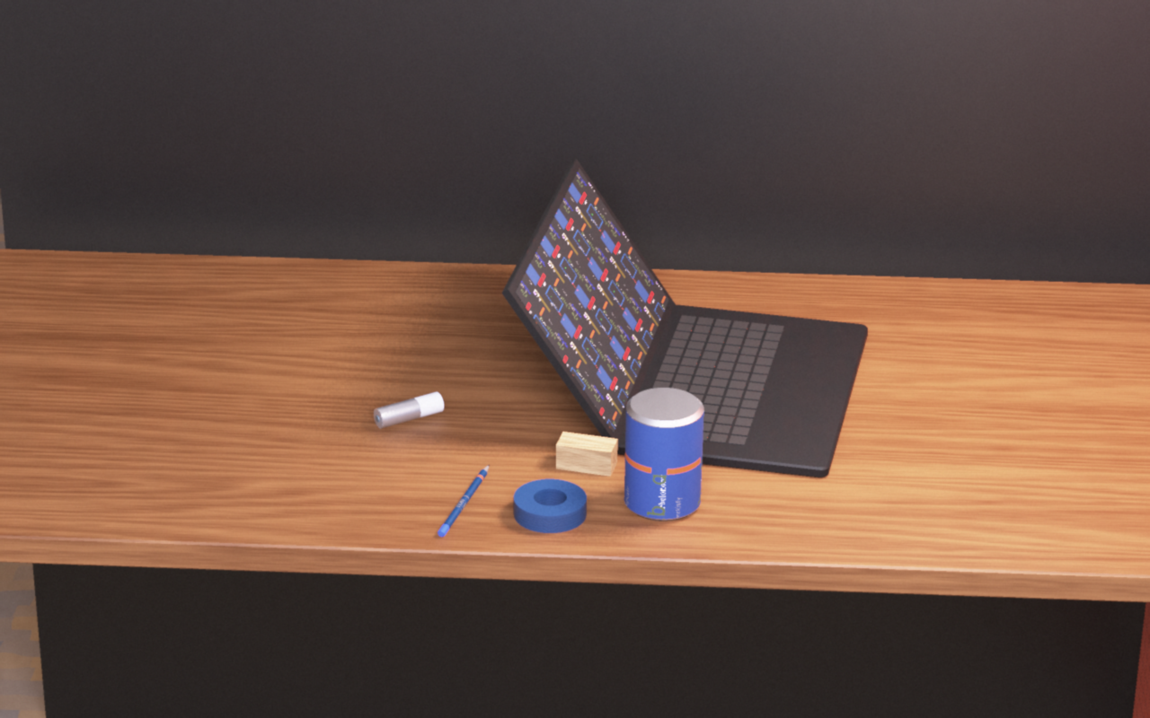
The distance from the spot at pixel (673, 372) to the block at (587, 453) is 0.7 feet.
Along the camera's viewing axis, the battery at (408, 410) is 10.1 feet out.
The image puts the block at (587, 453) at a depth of 9.8 feet.
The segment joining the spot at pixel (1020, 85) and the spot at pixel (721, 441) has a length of 2.0 feet.
